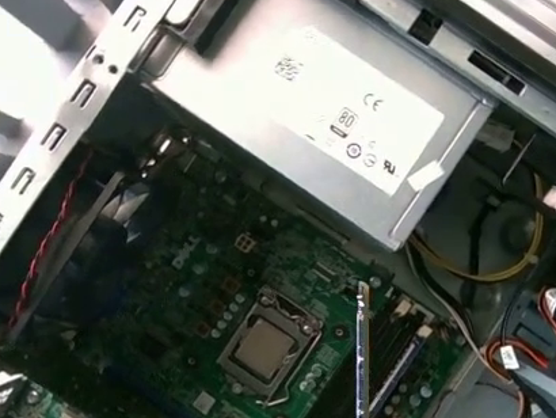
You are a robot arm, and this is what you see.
Quick check: how far is point (102, 387) from point (308, 376)?
(A) 41 cm
(B) 24 cm
(C) 14 cm
C
Distance of point (102, 387) from the lens?
(A) 21 cm
(B) 35 cm
B
What is the distance between the camera and point (308, 376)?
(A) 177 cm
(B) 37 cm
(C) 81 cm
(D) 17 cm
B
Checking: how far is point (235, 53) from my camera right now?
(A) 25 cm
(B) 52 cm
(C) 12 cm
(D) 111 cm
A
